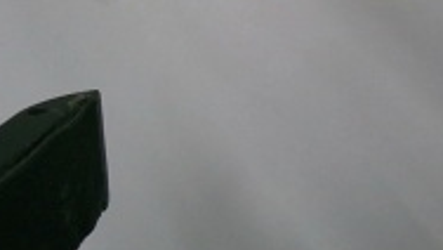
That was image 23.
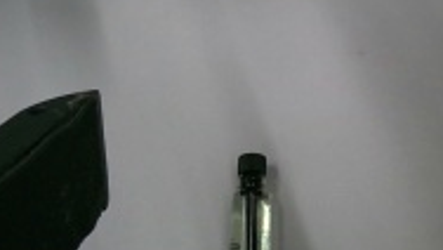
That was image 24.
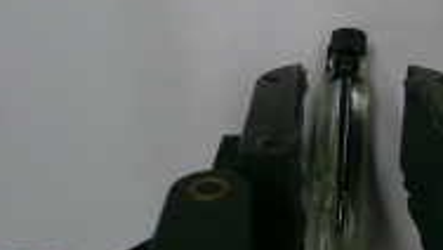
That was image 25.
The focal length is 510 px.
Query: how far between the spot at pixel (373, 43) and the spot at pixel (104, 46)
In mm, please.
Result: 65 mm or so.
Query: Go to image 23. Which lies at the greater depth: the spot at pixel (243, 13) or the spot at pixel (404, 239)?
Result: the spot at pixel (243, 13)
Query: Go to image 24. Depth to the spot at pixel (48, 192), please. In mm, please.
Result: It's roughly 76 mm from the lens.
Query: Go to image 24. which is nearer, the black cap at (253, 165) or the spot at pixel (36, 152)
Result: The spot at pixel (36, 152), I think.
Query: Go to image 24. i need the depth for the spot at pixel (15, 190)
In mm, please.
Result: Its depth is about 69 mm.
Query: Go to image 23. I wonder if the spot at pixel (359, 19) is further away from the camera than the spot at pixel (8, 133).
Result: yes
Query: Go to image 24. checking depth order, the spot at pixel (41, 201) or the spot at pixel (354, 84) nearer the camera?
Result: Going with the spot at pixel (41, 201).
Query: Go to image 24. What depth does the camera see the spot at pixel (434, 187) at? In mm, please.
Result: Estimated at 139 mm.
